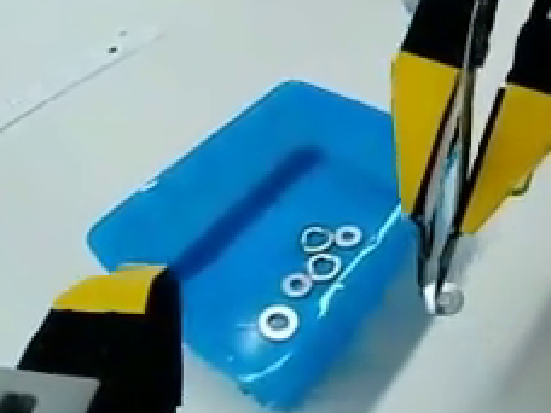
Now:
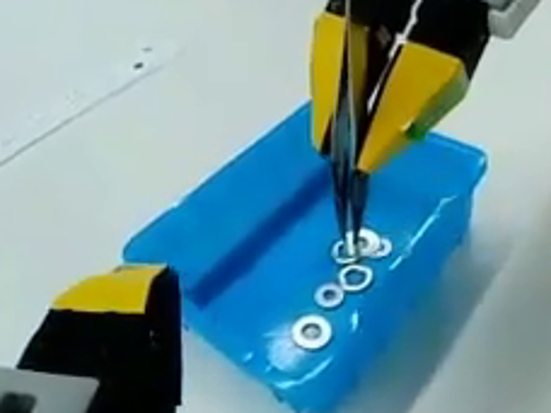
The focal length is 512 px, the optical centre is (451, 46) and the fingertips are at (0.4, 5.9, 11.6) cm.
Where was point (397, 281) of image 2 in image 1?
[366, 271]
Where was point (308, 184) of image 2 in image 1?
[279, 169]
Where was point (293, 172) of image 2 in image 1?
[264, 157]
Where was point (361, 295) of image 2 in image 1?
[329, 285]
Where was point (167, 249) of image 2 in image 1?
[134, 235]
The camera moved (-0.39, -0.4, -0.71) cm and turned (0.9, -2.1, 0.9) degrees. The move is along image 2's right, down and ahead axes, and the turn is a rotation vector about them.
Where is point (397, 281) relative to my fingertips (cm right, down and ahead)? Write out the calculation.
Match in image 1: (366, 271)
Lens distortion: too large to triangulate
Depth ≈ 21.2 cm
Right of the camera ≈ -2.4 cm
Down from the camera ≈ 10.6 cm
From the fingertips = (right, down, depth) − fingertips = (-2.4, 10.6, 21.2) − (0.4, 5.9, 11.6) = (-2.8, 4.7, 9.6) cm
Would closing now pinch that exact spot? no
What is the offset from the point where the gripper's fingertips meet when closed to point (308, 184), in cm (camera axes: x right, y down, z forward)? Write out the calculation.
Match in image 1: (279, 169)
Lens distortion: too large to triangulate
Depth ≈ 31.2 cm
Right of the camera ≈ -9.2 cm
Down from the camera ≈ 8.9 cm
From the fingertips = (right, down, depth) − fingertips = (-9.2, 8.9, 31.2) − (0.4, 5.9, 11.6) = (-9.6, 3.0, 19.6) cm
Would closing now pinch that exact spot? no
